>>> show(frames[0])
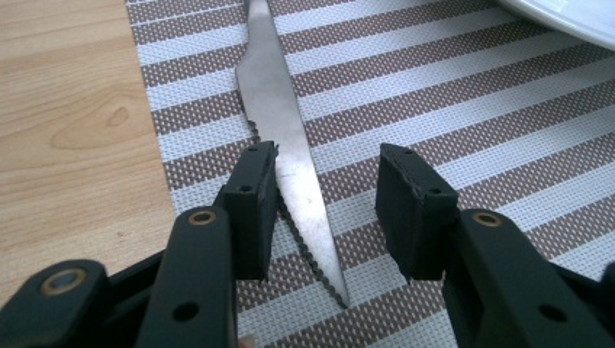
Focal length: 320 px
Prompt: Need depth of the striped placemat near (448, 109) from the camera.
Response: Its depth is about 0.131m.

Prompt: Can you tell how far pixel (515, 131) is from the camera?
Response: It's 0.130m away.

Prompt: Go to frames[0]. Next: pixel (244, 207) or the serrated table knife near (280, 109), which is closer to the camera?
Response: Going with pixel (244, 207).

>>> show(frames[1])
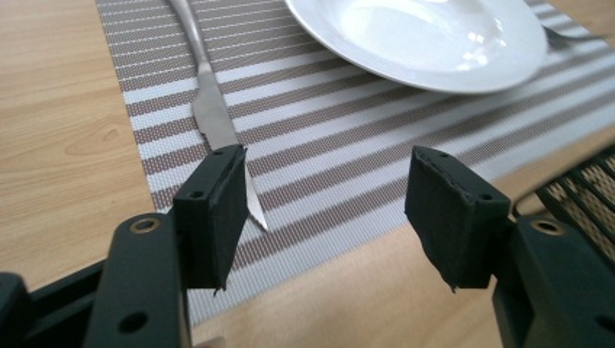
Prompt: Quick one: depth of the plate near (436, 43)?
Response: Roughly 0.264m from the viewpoint.

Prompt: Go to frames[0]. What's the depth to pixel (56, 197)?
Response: 0.104m from the camera.

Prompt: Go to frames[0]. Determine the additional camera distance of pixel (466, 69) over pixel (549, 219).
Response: Pixel (466, 69) is 0.025m farther back.

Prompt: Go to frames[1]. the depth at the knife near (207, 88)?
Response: It's roughly 0.210m from the lens.

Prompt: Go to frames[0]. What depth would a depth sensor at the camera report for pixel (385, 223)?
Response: I'd estimate 0.096m.

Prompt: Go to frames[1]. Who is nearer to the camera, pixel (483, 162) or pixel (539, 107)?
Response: Pixel (483, 162) is nearer the lens.

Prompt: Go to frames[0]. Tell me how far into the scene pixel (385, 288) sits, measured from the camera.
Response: Estimated at 0.102m.

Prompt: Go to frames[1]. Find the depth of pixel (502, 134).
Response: I'd say 0.226m.

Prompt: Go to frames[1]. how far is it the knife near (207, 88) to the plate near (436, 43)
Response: Roughly 0.192m.

